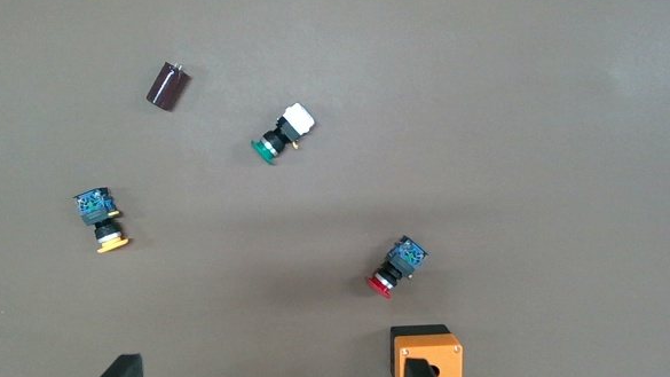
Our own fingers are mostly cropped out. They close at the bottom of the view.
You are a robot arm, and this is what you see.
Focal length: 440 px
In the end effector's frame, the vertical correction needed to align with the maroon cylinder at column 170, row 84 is 0.161 metres up.
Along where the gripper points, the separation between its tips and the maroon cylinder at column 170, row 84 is 0.385 metres.
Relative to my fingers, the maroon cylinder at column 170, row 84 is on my left.
